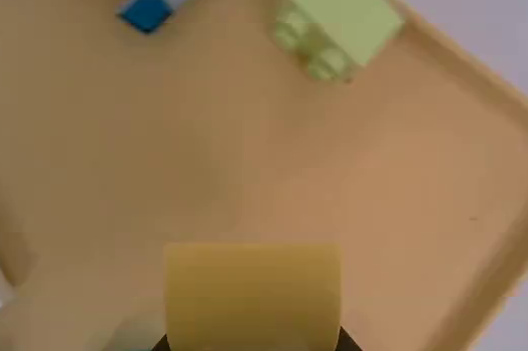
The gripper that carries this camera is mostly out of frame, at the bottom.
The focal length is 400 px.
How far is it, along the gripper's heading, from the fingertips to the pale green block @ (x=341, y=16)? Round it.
2 in from the fingertips.
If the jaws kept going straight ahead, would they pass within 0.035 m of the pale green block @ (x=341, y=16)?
nope
